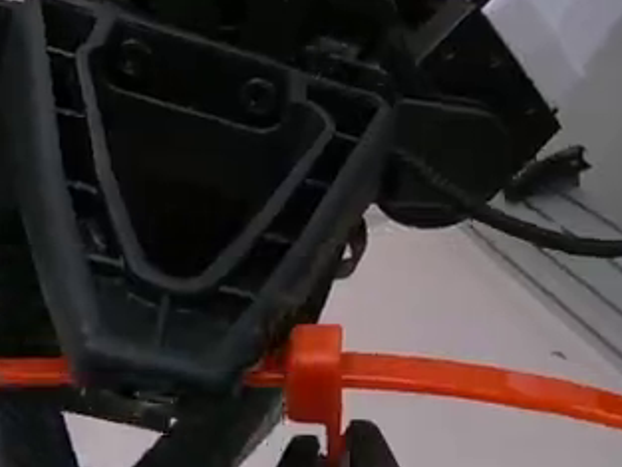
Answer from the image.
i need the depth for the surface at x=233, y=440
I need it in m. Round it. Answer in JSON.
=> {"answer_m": 0.12}
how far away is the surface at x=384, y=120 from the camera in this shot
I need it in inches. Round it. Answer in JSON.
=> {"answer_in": 5}
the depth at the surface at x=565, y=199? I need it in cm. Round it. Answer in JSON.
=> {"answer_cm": 85}
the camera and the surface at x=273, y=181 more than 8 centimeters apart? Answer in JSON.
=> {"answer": true}
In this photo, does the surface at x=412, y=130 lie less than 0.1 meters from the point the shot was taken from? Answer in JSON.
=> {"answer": false}
